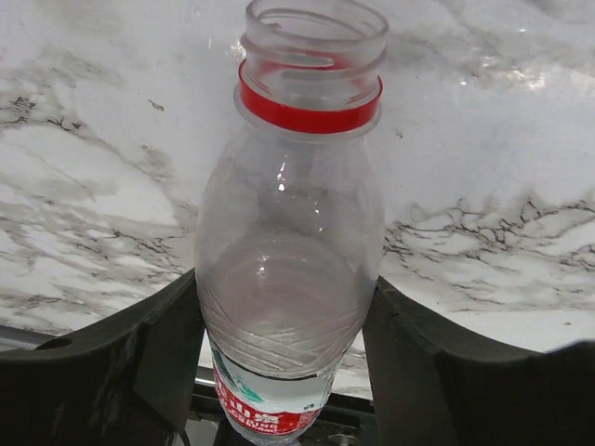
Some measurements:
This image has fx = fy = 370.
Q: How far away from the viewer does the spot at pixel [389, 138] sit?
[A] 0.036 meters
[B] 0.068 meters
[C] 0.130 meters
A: C
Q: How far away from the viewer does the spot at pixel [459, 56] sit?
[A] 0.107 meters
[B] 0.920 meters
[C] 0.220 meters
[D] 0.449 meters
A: A
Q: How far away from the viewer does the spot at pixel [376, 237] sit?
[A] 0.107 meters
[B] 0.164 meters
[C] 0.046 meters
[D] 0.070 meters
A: B
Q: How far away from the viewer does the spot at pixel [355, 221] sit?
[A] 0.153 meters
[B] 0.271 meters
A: A
